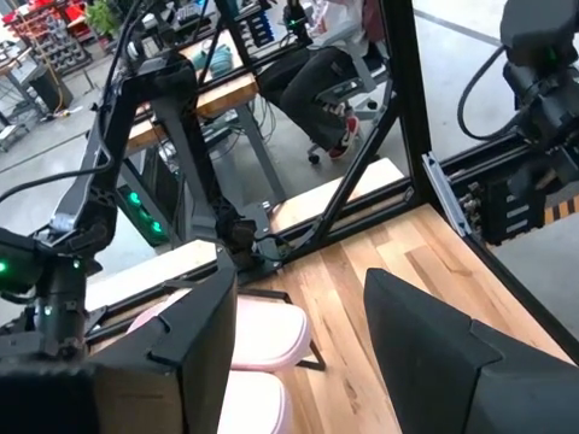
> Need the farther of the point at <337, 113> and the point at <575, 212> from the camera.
the point at <337, 113>
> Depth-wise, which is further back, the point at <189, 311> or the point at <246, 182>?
the point at <246, 182>
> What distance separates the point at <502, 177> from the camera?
about 77.0 cm
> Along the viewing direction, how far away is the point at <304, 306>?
about 68.8 cm
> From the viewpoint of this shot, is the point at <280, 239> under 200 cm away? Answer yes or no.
yes
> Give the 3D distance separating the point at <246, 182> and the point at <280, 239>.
about 193.4 cm
